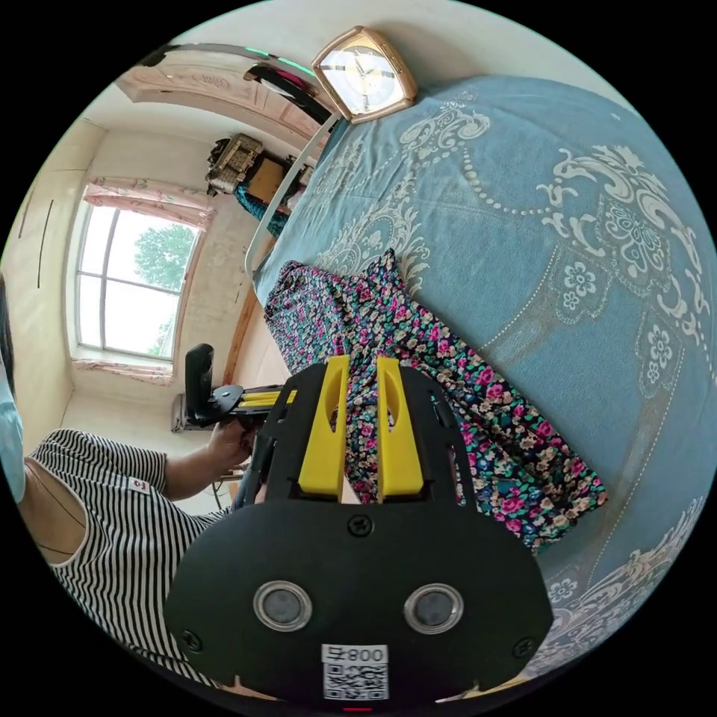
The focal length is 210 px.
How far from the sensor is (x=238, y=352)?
3642 mm

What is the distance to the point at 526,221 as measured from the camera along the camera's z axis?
195mm

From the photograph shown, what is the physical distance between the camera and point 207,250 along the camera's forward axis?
2346mm

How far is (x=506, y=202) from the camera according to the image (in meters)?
0.213

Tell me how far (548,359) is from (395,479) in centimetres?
23.6

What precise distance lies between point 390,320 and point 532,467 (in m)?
0.280

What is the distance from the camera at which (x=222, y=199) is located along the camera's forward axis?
1982 millimetres

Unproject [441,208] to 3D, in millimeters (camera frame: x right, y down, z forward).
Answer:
(141, -278, 297)

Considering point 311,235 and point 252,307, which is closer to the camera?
point 311,235

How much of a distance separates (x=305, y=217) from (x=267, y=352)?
2229 mm

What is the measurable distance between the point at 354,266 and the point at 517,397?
0.404 m

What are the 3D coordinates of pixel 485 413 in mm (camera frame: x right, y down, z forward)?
(139, 54, 208)

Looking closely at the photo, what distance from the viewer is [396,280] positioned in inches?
13.17

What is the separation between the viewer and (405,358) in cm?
30.3

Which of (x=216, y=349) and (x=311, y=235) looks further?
(x=216, y=349)

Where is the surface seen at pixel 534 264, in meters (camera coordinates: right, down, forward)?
(0.219, -0.128, 0.194)

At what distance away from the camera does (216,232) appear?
2.264 meters

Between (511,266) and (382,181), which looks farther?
(382,181)

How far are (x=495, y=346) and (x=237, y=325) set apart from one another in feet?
13.190

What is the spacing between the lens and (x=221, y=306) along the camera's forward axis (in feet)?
9.893

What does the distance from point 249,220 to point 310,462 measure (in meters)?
3.586

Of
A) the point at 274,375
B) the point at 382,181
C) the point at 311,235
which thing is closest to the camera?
the point at 382,181

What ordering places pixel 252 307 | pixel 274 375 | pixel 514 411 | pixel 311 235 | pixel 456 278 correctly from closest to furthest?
pixel 514 411
pixel 456 278
pixel 311 235
pixel 274 375
pixel 252 307
